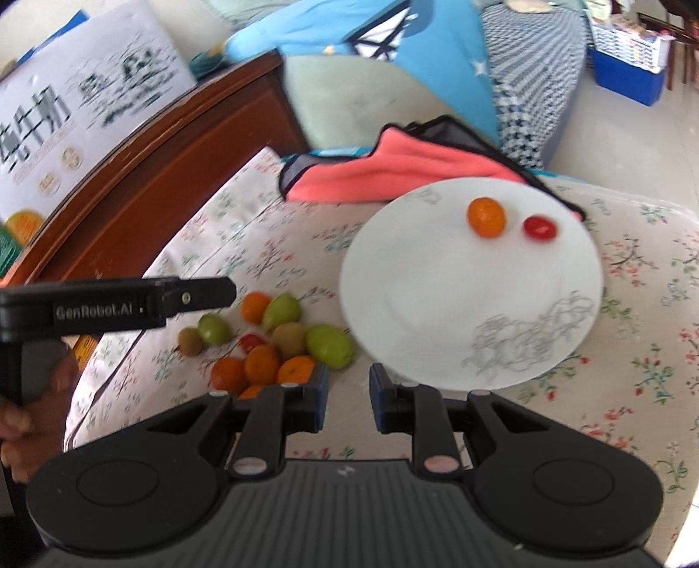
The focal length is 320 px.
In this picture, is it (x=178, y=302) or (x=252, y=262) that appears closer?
(x=178, y=302)

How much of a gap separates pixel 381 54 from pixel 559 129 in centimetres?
62.3

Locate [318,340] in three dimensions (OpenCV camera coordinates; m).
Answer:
(-0.017, 0.031, 0.220)

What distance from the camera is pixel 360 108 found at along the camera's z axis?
39.0 cm

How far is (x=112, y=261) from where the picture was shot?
0.334m

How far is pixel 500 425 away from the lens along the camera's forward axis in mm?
68

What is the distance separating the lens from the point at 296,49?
1.176ft

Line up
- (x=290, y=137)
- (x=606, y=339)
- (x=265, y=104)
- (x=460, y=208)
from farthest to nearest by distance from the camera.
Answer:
(x=290, y=137)
(x=265, y=104)
(x=460, y=208)
(x=606, y=339)

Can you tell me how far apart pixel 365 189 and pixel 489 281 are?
0.174 m

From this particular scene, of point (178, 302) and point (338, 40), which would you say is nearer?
point (178, 302)

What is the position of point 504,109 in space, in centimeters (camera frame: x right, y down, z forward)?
(20.2, -23.4, 32.6)

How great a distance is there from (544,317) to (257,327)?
0.748ft

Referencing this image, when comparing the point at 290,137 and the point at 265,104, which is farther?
the point at 290,137

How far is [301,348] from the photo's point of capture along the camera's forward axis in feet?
0.758

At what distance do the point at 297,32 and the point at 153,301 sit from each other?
409 millimetres

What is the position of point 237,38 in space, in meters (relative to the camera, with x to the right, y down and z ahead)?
(-0.178, -0.430, 0.400)

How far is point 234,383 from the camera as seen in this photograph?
0.229m

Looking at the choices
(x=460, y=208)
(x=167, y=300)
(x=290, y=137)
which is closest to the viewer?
(x=167, y=300)

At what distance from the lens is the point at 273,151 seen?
465 mm

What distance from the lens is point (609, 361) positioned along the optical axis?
0.158m

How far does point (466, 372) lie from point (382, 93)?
341 mm

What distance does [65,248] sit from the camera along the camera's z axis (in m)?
0.279

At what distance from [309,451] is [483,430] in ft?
0.502
